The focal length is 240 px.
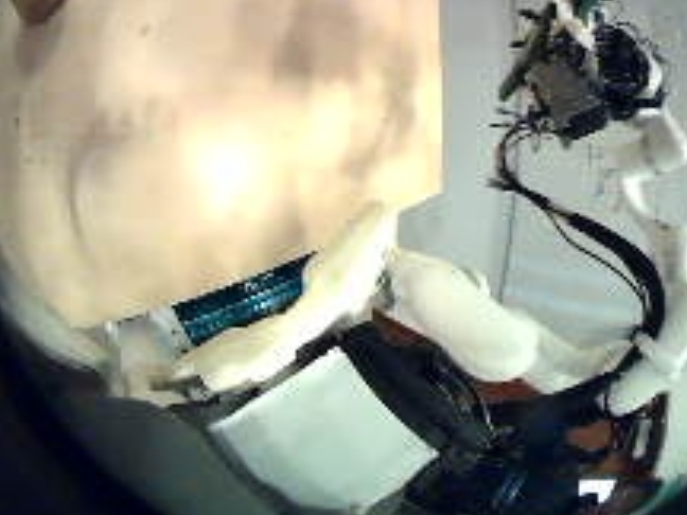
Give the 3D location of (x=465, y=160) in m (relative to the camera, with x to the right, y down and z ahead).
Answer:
(0.611, -0.451, 1.036)

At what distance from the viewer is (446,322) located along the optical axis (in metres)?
0.345

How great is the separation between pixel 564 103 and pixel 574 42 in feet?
0.217

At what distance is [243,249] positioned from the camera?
39.2cm

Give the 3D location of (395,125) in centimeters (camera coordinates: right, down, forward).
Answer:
(11.8, -30.5, 50.1)

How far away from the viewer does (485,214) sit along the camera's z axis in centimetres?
110.7

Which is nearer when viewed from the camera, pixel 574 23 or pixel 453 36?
pixel 574 23

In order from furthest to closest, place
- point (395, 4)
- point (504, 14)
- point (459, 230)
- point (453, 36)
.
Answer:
point (459, 230)
point (453, 36)
point (504, 14)
point (395, 4)

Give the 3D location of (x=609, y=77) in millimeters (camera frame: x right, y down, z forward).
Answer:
(262, -145, 94)

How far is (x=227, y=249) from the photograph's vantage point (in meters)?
0.375

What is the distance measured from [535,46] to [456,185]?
1.112m

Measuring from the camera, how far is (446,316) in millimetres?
348

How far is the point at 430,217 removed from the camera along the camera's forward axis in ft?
4.462

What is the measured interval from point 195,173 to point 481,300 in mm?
436

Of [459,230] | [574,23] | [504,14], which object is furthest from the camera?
[459,230]

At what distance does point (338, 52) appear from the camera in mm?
331

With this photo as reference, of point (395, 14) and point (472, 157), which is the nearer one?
point (395, 14)

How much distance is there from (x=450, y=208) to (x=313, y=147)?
3.473 ft

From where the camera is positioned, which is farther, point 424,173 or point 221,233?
point 424,173

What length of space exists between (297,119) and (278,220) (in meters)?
0.171

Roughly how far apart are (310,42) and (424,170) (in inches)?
18.86

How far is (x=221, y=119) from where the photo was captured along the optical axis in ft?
0.933

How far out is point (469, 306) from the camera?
1.099 feet
